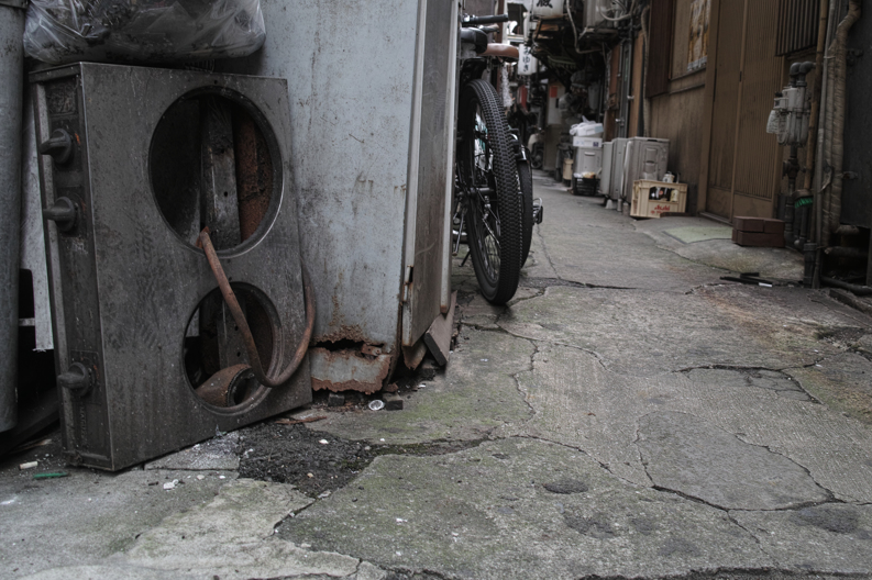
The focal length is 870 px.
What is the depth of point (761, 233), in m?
4.289
